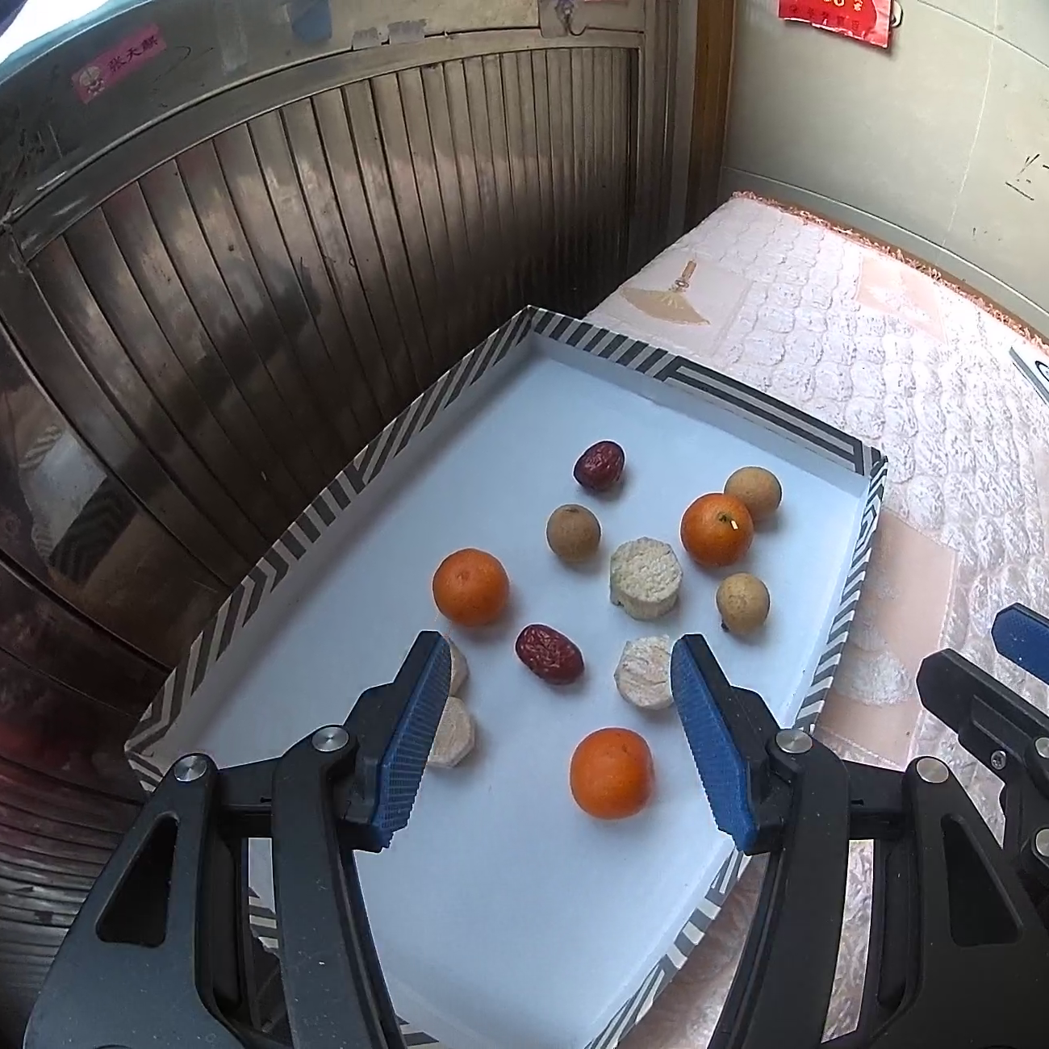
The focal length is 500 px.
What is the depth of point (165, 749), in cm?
16.2
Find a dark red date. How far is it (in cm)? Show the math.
Location: (598, 468)
Edge pixels: (584, 488), (617, 444)
Size in the image = √((617 − 584)² + (488 − 444)²) = 55 px
Physical size ≈ 2.7 cm
Depth = focal length × physical size / size in the image = 500 × 2.7 / 55 = 24.5 cm
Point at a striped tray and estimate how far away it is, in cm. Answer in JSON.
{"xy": [526, 923], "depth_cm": 14.4}
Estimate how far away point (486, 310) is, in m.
0.422
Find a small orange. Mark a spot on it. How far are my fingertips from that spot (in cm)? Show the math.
Where the fingertips would meet: at (556, 657), depth ≈ 13.1 cm
Small orange: at (468, 584), depth ≈ 19.4 cm
Forward = object depth − fingertip depth = 19.4 − 13.1 = 6.3 cm
Right of the fingertips ≈ -3.5 cm
Down from the fingertips ≈ -1.2 cm
Total distance = √(forward² + right² + down²) = √(6.3² + (-3.5)² + (-1.2)²) = 7.3 cm
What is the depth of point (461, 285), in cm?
37.5
